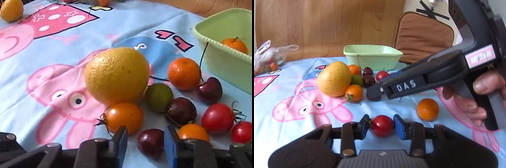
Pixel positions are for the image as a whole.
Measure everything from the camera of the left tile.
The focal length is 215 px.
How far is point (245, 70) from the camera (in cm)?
21.6
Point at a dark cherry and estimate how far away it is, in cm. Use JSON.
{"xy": [151, 143], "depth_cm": 16.9}
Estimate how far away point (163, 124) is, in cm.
20.7
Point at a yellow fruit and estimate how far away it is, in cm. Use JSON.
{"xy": [11, 8], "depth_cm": 43.4}
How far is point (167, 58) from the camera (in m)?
0.295
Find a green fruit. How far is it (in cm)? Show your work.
Position in the image: (159, 97)
Edges: (149, 109), (166, 84)
Apparent size = √((166 - 149)² + (109 - 84)²) = 30 px
Physical size ≈ 3.0 cm
Depth = focal length × physical size / apparent size = 215 × 3.0 / 30 = 21.5 cm
